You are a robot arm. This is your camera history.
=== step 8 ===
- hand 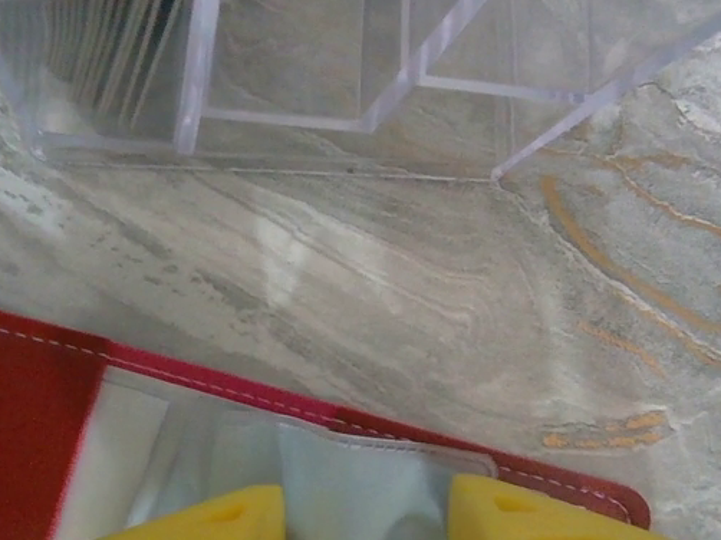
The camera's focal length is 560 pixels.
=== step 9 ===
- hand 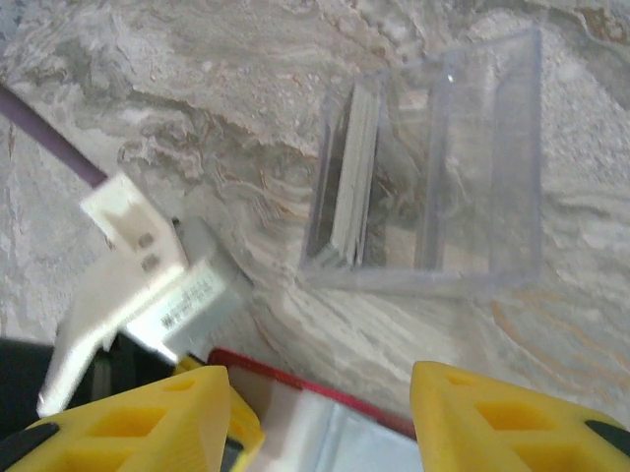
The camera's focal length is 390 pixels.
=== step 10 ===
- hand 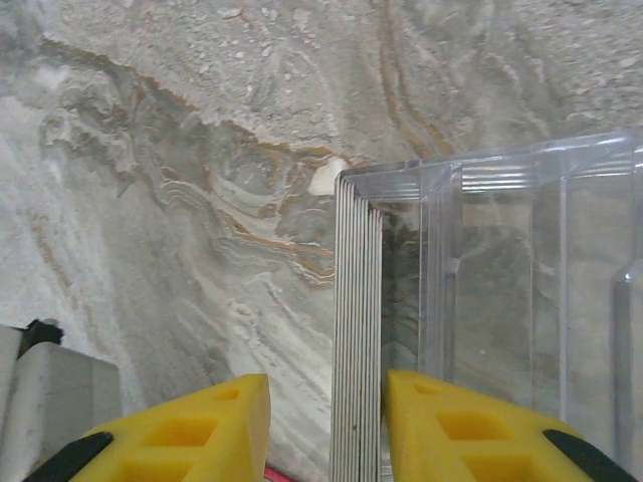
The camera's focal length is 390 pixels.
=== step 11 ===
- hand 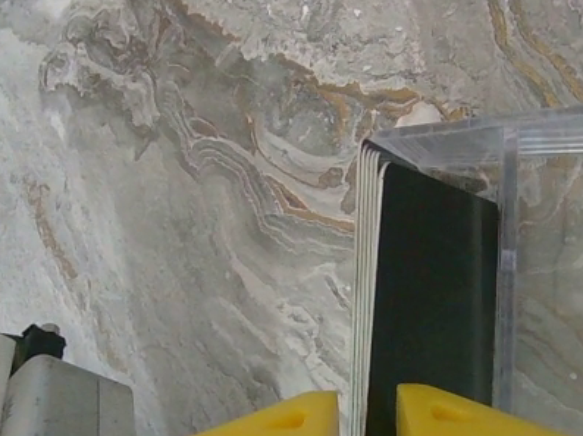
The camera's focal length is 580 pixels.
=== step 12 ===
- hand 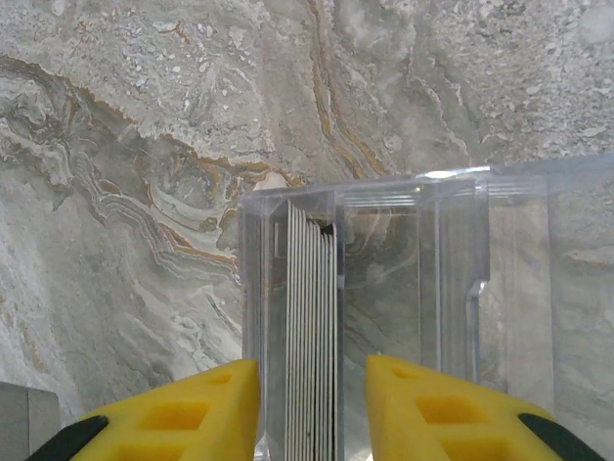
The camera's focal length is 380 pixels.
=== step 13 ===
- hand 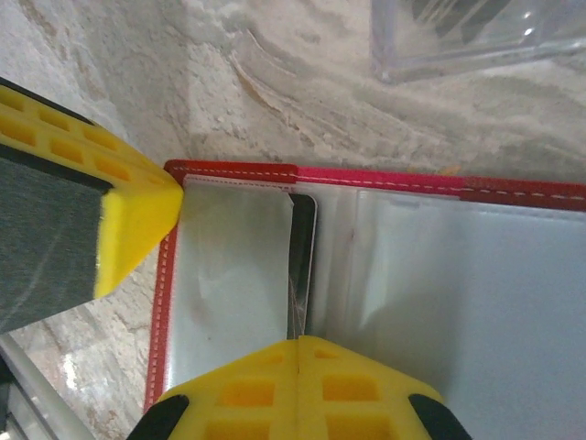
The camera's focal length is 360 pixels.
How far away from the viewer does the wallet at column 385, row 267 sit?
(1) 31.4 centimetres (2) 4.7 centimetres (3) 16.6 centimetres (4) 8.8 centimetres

4

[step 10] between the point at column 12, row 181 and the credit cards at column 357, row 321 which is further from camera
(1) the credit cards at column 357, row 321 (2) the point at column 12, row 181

2

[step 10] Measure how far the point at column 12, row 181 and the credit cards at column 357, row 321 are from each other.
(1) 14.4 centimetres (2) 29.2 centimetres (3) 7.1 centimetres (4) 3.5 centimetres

2

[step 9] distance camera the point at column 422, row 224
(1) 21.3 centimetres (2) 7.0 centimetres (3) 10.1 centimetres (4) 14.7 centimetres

1

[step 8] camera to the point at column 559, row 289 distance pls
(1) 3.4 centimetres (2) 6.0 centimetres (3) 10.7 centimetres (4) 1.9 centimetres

3

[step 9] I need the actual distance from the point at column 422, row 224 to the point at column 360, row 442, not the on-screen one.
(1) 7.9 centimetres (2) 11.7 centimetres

2

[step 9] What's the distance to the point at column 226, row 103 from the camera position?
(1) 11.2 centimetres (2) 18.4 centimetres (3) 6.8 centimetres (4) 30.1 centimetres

4

